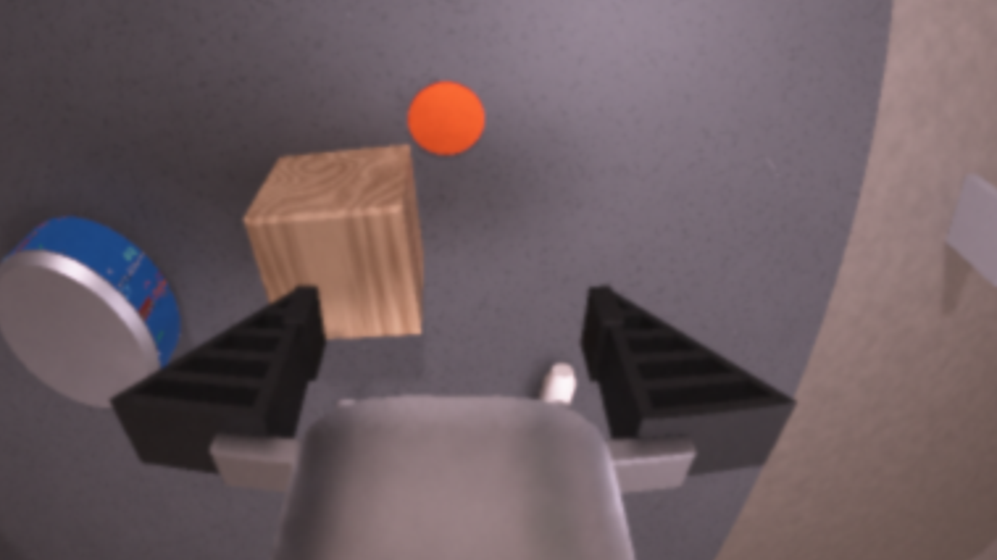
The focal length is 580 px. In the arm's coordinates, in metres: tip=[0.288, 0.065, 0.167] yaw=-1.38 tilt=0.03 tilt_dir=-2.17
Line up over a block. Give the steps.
Block: at (343, 237)
Spot straight below the gripper: (449, 188)
Error right in the image ≈ -0.031 m
Error up in the image ≈ 0.008 m, after correcting for the viewing angle (in raw pixels, the point is below the landing spot)
Image right, in the arm's axes = (cos(yaw), sin(yaw)) = (cos(-1.38), sin(-1.38)) = (0.190, -0.982)
Image up, in the arm's axes = (-sin(yaw), cos(yaw)) = (0.982, 0.190)
Move = error right × image right + error up × image up = -0.031 × (0.190, -0.982) + 0.008 × (0.982, 0.190) = (0.002, 0.032) m
Target = tip + move = (0.288, 0.065) + (0.002, 0.032) = (0.290, 0.097) m
Length of the move = √(0.002² + 0.032²) = 0.032 m
Lined up before the move (within 0.02 m)? 0.032 ≥ 0.02, so no
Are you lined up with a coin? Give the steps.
Coin: at (445, 116)
Spot straight below the gripper: (449, 188)
Error right in the image ≈ -0.002 m
Error up in the image ≈ 0.028 m
Image right, in the arm's axes = (cos(yaw), sin(yaw)) = (cos(-1.38), sin(-1.38)) = (0.190, -0.982)
Image up, in the arm's axes = (-sin(yaw), cos(yaw)) = (0.982, 0.190)
Move = error right × image right + error up × image up = -0.002 × (0.190, -0.982) + 0.028 × (0.982, 0.190) = (0.027, 0.007) m
Target = tip + move = (0.288, 0.065) + (0.027, 0.007) = (0.315, 0.072) m
Length of the move = √(0.027² + 0.007²) = 0.028 m
Lined up (within 0.02 m)? 0.028 ≥ 0.02, so no
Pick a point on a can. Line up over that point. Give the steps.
Can: at (85, 308)
Spot straight below the gripper: (449, 188)
Error right in the image ≈ -0.141 m
Error up in the image ≈ -0.032 m
Image right, in the arm's axes = (cos(yaw), sin(yaw)) = (cos(-1.38), sin(-1.38)) = (0.190, -0.982)
Image up, in the arm's axes = (-sin(yaw), cos(yaw)) = (0.982, 0.190)
Move = error right × image right + error up × image up = -0.141 × (0.190, -0.982) + (-0.032) × (0.982, 0.190) = (-0.058, 0.132) m
Target = tip + move = (0.288, 0.065) + (-0.058, 0.132) = (0.230, 0.197) m
Length of the move = √((-0.058)² + 0.132²) = 0.144 m
Lined up before the move (within 0.02 m)? 0.144 ≥ 0.02, so no
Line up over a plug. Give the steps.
Plug: at (559, 385)
Spot straight below the gripper: (449, 188)
Error right in the image ≈ 0.046 m
Error up in the image ≈ -0.088 m
Image right, in the arm's axes = (cos(yaw), sin(yaw)) = (cos(-1.38), sin(-1.38)) = (0.190, -0.982)
Image up, in the arm's axes = (-sin(yaw), cos(yaw)) = (0.982, 0.190)
Move = error right × image right + error up × image up = 0.046 × (0.190, -0.982) + (-0.088) × (0.982, 0.190) = (-0.078, -0.062) m
Target = tip + move = (0.288, 0.065) + (-0.078, -0.062) = (0.210, 0.003) m
Length of the move = √((-0.078)² + (-0.062)²) = 0.100 m
Lined up before the move (within 0.02 m)? 0.100 ≥ 0.02, so no
